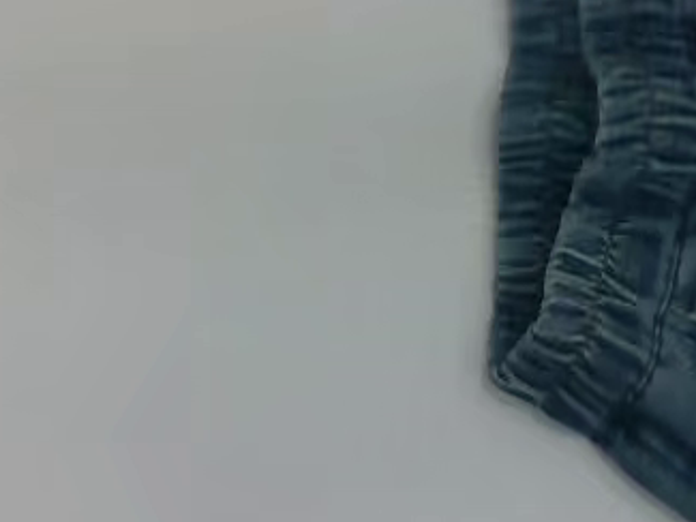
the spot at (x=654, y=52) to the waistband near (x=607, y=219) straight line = 6 cm
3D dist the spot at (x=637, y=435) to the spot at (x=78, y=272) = 19 cm
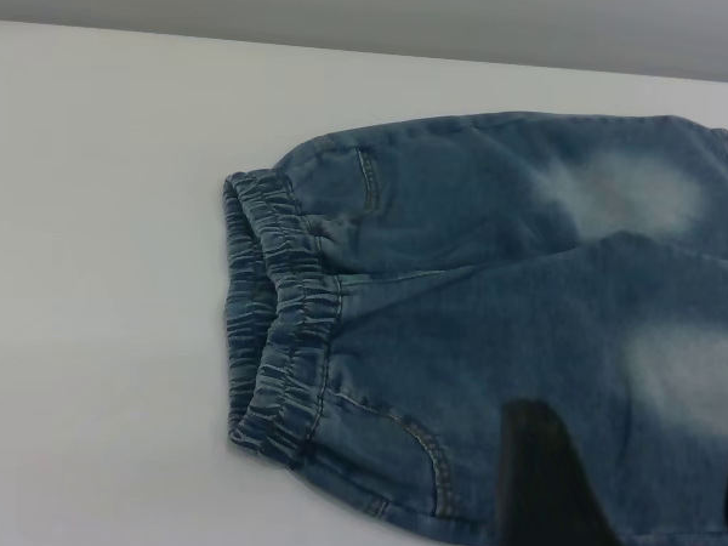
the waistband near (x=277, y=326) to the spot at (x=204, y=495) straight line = 11 cm
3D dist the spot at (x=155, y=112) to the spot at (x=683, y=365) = 45 cm
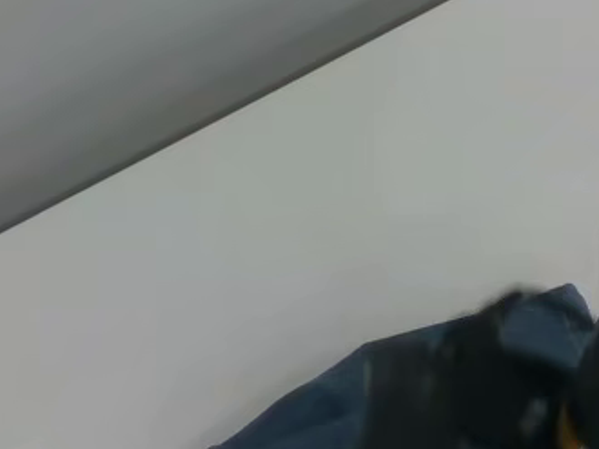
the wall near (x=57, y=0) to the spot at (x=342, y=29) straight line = 29 cm
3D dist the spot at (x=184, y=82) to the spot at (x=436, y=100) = 18 cm
